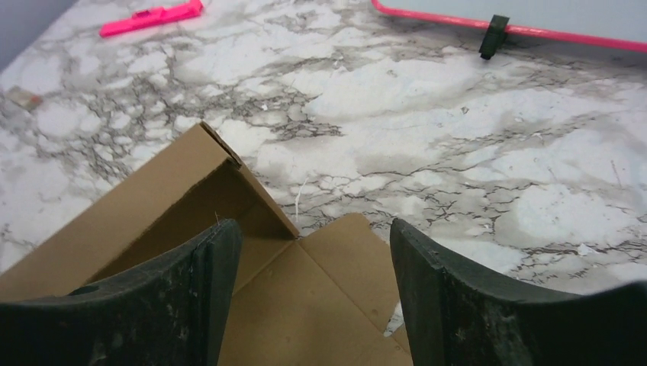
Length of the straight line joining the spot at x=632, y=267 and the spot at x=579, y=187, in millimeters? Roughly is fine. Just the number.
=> 56
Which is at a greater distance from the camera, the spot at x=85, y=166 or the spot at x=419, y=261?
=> spot at x=85, y=166
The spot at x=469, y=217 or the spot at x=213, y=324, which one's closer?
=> spot at x=213, y=324
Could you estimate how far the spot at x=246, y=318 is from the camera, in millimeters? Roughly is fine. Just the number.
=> 225
